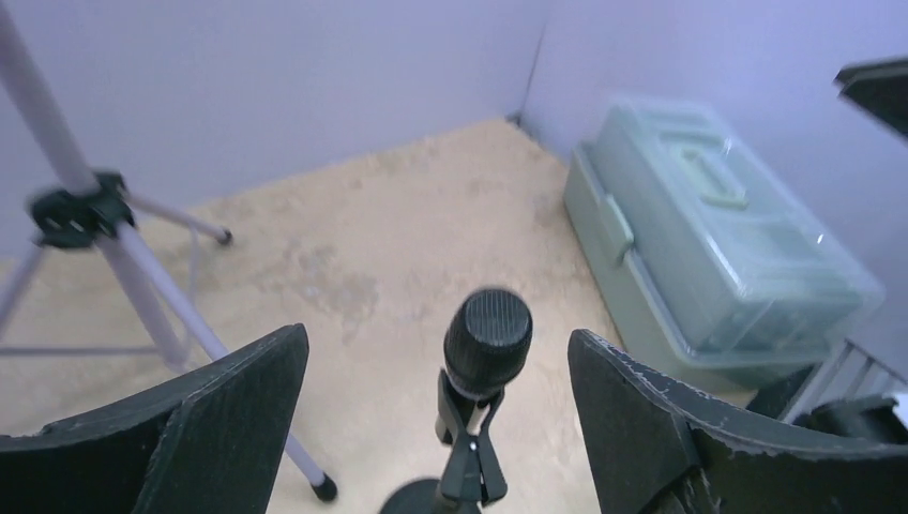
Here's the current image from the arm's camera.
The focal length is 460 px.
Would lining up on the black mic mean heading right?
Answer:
yes
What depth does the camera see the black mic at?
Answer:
22.0 cm
